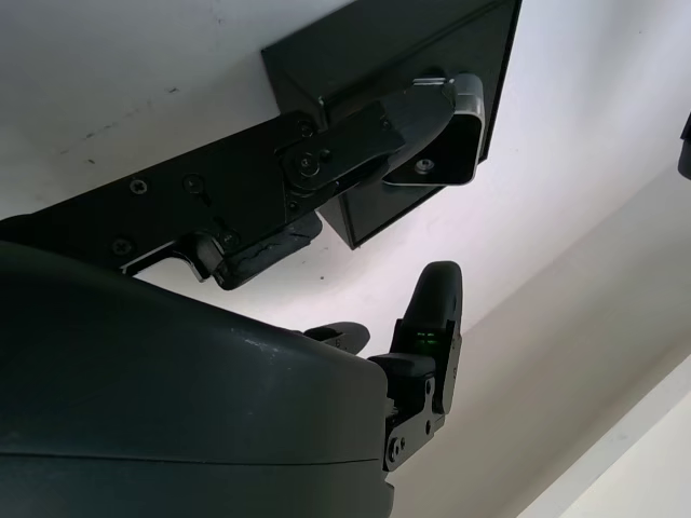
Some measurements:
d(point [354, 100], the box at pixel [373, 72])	10 mm.
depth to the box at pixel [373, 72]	129 mm.
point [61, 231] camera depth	68 mm.
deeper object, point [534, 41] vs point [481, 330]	Point [481, 330].
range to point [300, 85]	129 mm.
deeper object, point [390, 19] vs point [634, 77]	Point [634, 77].
